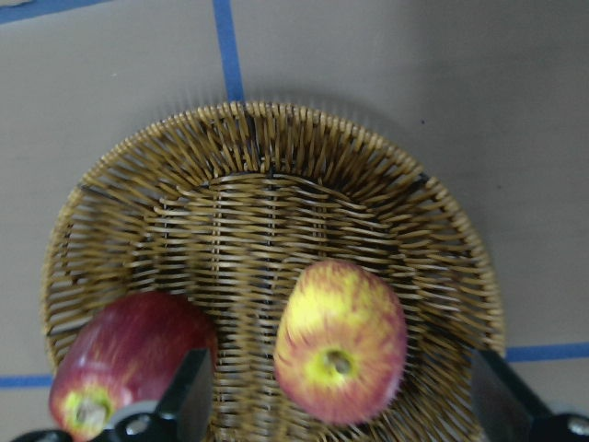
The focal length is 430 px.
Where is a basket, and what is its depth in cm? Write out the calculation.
Location: (209, 209)
Edges: (43, 272), (492, 272)
Apparent span = 492 - 43 = 449 px
True span: about 25.2 cm
Distance = focal length * true span / apparent span = 430 * 25.2 / 449 = 24.1 cm
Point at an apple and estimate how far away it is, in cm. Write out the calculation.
Location: (340, 350)
Edges: (318, 418), (367, 271)
Apparent span = sqrt((367 - 318)^2 + (418 - 271)^2) = 155 px
True span: about 7.7 cm
Distance = focal length * true span / apparent span = 430 * 7.7 / 155 = 21.4 cm
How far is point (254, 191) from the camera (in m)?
0.259
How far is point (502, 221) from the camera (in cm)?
25.1
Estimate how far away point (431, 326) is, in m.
0.262
